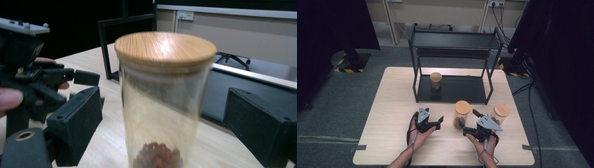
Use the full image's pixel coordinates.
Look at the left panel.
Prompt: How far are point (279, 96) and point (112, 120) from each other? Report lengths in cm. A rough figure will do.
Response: I'd say 33cm.

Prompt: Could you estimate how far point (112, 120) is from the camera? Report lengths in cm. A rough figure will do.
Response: 26cm from the camera.

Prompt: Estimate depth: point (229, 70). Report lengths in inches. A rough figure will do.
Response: Close to 17in.

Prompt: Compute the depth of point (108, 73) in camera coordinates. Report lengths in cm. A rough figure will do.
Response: Somewhere near 37cm.

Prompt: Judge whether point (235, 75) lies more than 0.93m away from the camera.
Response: no

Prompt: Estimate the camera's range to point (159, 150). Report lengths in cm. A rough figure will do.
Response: Around 12cm.

